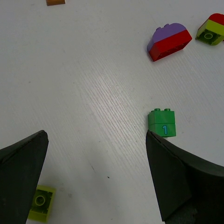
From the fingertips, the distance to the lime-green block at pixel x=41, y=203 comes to 17 centimeters.
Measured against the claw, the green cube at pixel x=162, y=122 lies right.
